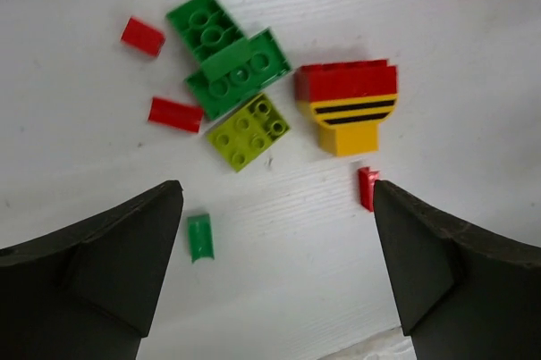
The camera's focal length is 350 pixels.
Suppose the striped block seen at (347, 102) was the goal and the gripper had been traveling to the left as the camera sees it. Has it stopped short or overshot?
Answer: Overshot
A sideways reach starts at the lime brick seen at (250, 132) and ends at the striped block seen at (347, 102). Which image direction is that, right or left?
Answer: Right
